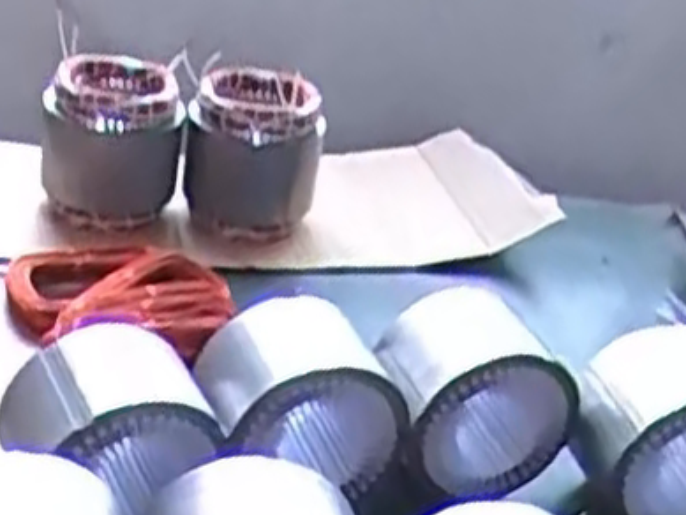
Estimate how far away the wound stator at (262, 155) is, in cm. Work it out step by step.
Edges: (253, 66), (253, 241)
Physical size ~ 19.4 cm
Size in the image = 241 - 66 = 175 px
Focal length ~ 1220 px
Depth = focal length * physical size / size in the image = 1220 * 19.4 / 175 = 135.2 cm
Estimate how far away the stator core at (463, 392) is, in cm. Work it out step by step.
Edges: (395, 319), (539, 475)
Physical size ~ 18.4 cm
Size in the image = sqrt((539 - 395)**2 + (475 - 319)**2) = 212 px
Depth = focal length * physical size / size in the image = 1220 * 18.4 / 212 = 105.9 cm
